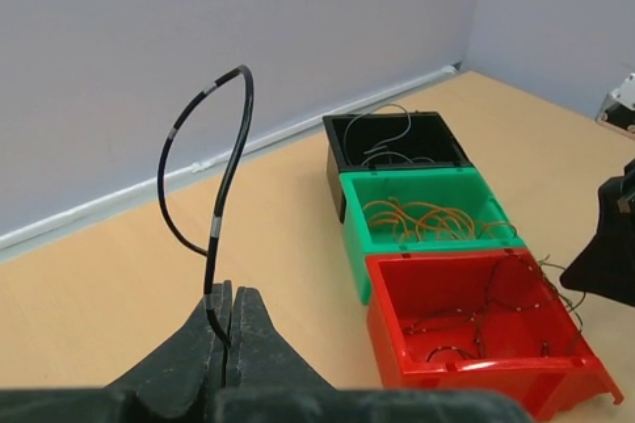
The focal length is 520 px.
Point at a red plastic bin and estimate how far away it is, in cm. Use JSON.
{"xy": [466, 319], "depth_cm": 47.7}
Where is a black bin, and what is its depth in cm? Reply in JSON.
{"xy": [425, 145], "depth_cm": 63.6}
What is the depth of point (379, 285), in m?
0.414
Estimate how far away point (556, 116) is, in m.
0.779
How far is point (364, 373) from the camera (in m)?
0.442
